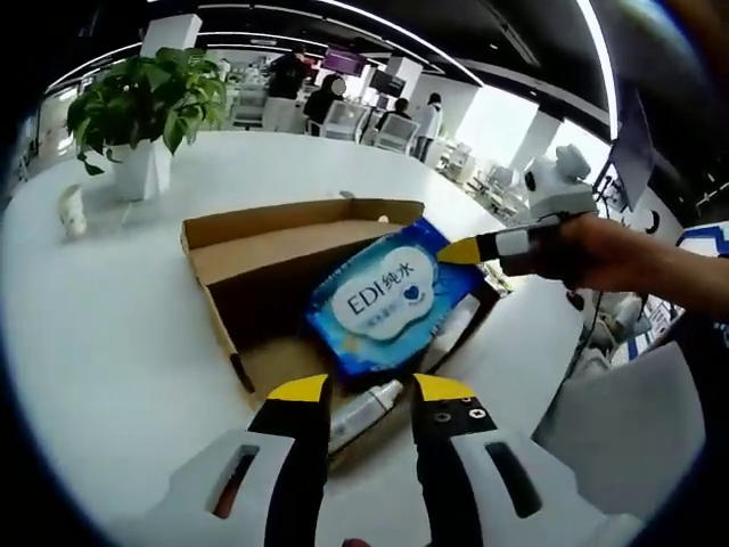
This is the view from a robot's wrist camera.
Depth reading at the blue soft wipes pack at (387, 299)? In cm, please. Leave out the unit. 21.6
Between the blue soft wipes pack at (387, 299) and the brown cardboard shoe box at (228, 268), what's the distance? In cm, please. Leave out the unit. 14.6
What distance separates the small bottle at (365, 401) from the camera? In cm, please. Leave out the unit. 19.4
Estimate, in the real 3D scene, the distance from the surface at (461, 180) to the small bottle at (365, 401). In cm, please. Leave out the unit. 500.1
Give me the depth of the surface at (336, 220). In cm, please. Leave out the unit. 41.8
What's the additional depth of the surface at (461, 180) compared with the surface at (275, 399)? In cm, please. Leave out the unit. 433.7
